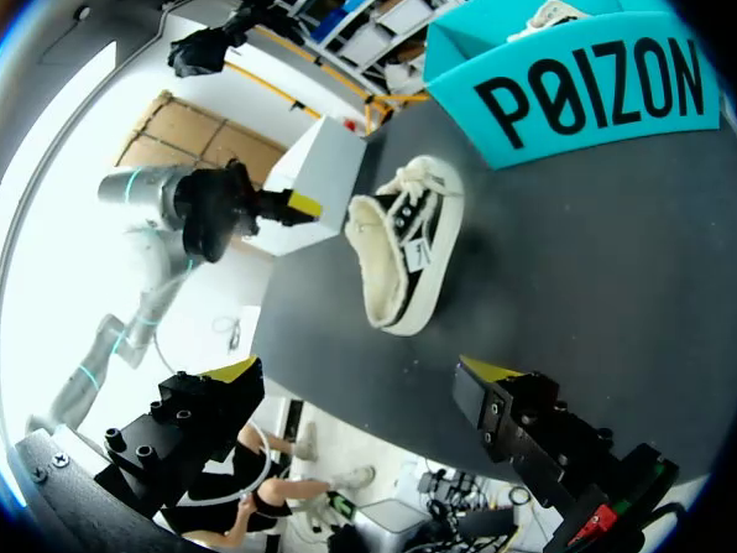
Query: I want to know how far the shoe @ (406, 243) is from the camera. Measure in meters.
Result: 0.284m
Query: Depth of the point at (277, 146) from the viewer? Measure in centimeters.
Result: 163.8cm
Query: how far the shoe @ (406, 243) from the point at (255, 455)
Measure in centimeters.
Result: 137.0cm
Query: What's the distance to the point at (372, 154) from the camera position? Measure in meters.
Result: 0.600m
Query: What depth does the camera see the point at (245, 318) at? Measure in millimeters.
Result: 1384mm
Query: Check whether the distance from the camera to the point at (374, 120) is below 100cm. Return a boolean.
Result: False
